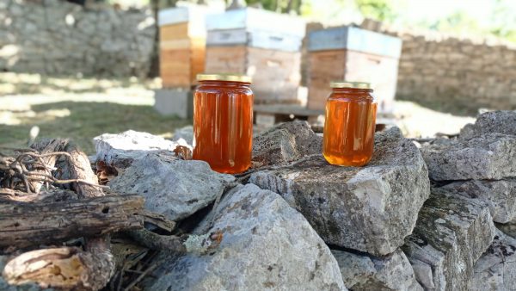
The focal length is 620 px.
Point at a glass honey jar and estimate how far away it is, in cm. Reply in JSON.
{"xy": [224, 121], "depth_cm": 97.9}
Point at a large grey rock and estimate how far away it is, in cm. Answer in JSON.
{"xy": [358, 194], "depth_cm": 89.0}
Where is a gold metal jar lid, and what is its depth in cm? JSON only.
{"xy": [224, 77], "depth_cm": 96.1}
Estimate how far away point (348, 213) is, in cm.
90.3
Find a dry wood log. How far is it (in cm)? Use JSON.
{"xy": [78, 172], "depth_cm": 93.8}
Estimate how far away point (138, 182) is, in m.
0.94
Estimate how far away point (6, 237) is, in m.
0.76
